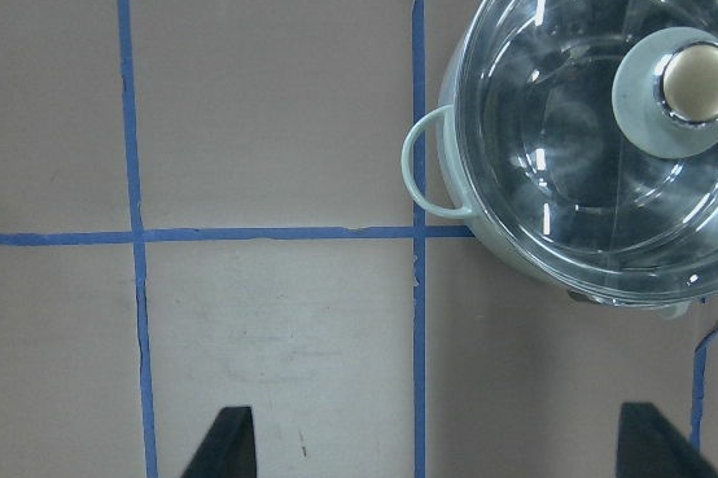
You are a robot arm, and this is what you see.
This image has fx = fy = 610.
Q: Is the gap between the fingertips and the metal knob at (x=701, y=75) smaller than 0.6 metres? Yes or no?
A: yes
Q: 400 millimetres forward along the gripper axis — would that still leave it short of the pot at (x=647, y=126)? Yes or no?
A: no
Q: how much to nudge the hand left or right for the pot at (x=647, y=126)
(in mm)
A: right 120 millimetres
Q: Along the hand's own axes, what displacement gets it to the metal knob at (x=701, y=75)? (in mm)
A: right 138 millimetres, up 105 millimetres and forward 168 millimetres
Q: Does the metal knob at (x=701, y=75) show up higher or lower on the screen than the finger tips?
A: higher
